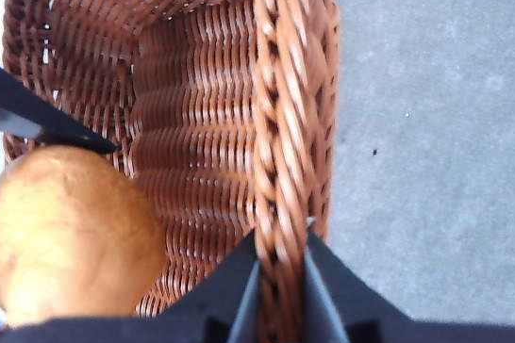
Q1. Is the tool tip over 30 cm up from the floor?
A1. no

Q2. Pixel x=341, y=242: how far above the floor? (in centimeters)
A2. 0.0 cm

